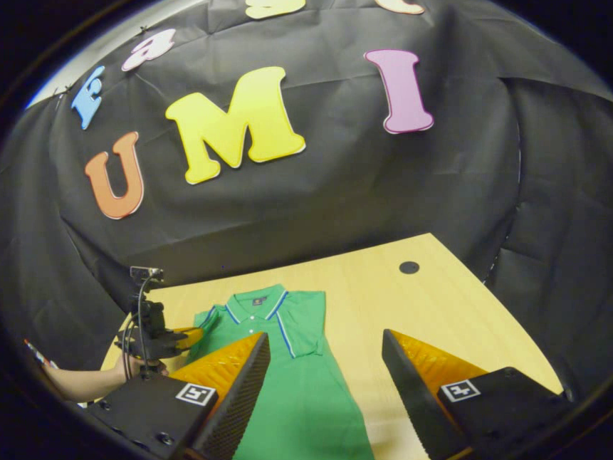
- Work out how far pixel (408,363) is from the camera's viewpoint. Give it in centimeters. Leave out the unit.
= 9.0
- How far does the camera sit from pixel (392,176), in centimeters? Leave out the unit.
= 60.9
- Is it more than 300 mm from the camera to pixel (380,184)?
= yep
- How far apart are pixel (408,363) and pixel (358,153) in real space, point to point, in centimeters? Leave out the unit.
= 58.8
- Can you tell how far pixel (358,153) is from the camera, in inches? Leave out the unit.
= 22.8
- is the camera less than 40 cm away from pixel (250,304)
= nope
